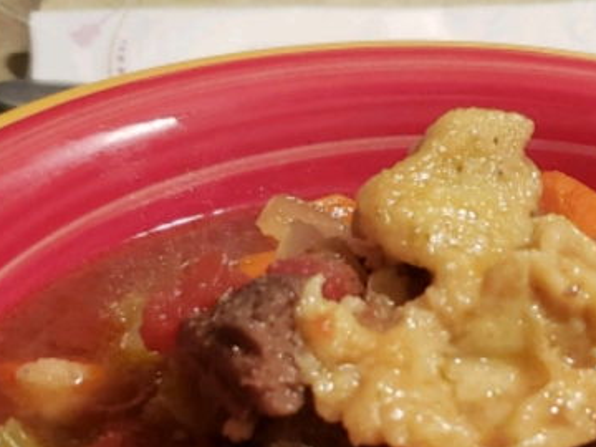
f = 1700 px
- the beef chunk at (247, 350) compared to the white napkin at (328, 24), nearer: The beef chunk.
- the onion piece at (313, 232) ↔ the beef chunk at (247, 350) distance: 4.0 cm.
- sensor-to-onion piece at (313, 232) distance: 28.3 cm.
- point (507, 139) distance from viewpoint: 27.5 cm.
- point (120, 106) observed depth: 31.3 cm.
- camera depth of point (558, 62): 33.6 cm.
